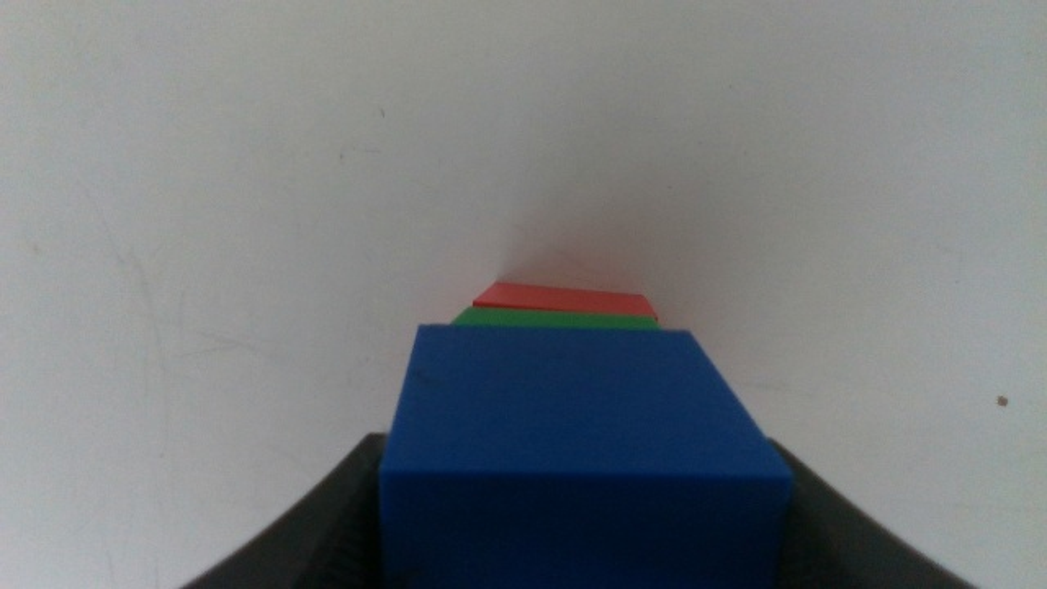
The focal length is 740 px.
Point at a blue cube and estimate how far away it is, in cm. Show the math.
Position in the image: (583, 472)
Endpoints: (385, 457), (779, 457)
Apparent size = 779 - 385 = 394 px
Physical size: about 5.3 cm
Depth = focal length * physical size / apparent size = 740 * 5.3 / 394 = 10.0 cm
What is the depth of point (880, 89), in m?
0.232
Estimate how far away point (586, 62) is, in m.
0.236
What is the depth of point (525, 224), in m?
0.241
